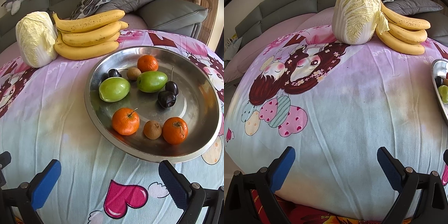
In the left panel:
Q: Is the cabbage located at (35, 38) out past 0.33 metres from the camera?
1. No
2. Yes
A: 1
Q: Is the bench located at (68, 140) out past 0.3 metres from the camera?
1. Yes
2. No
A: 2
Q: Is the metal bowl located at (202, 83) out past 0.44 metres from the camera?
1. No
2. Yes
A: 1
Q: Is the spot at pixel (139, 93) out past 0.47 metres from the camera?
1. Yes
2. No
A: 2
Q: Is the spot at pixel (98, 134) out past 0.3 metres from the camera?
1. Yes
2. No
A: 2
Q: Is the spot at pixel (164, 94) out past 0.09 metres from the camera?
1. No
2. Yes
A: 2
